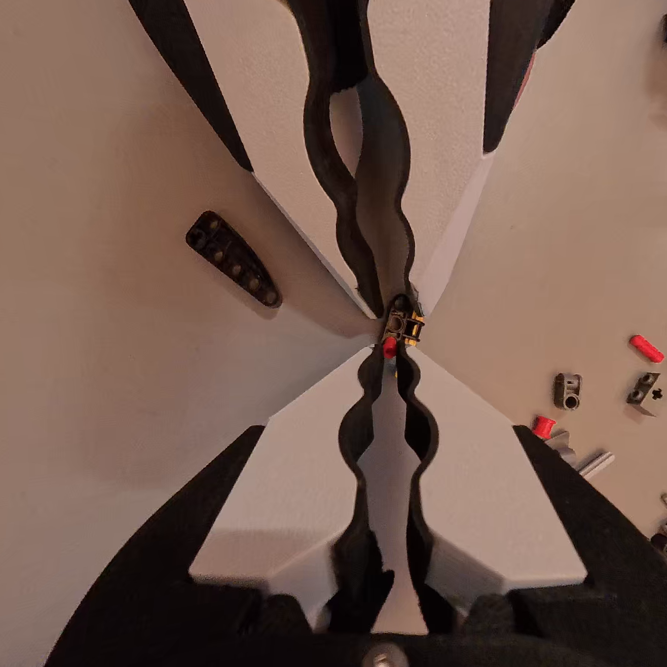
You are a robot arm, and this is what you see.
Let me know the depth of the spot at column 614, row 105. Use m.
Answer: 0.17
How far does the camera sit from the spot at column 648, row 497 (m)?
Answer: 0.15
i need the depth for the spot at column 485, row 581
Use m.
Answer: 0.06
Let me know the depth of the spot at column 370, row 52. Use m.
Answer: 0.10
